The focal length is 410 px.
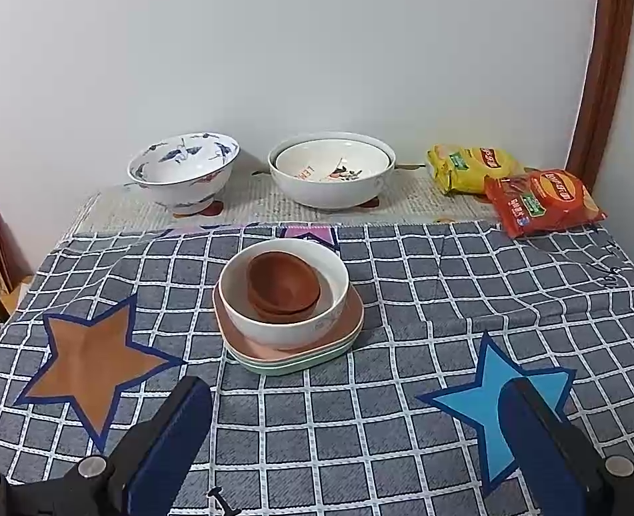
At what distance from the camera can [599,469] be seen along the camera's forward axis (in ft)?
0.206

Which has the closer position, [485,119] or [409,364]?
[409,364]

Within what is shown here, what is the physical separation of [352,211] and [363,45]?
0.939 ft

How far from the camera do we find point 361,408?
352 mm

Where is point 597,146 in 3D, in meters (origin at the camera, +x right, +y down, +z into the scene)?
(0.572, -0.239, 0.683)

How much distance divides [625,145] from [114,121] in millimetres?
966

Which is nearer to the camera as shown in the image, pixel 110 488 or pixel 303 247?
pixel 110 488

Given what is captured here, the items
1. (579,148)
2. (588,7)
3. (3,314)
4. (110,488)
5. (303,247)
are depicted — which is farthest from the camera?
(579,148)

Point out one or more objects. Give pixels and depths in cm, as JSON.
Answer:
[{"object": "checked cloth", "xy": [362, 460], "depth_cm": 30.8}]

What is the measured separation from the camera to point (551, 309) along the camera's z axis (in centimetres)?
41.1

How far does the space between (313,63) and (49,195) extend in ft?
1.919

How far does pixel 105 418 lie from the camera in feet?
1.117

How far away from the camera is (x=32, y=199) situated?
2.340ft

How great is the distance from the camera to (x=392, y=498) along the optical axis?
279 millimetres

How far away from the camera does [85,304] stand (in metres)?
0.430

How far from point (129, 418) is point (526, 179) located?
612 millimetres

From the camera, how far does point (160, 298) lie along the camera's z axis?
47.1cm

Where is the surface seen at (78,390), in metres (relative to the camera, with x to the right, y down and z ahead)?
(-0.253, 0.134, 0.362)
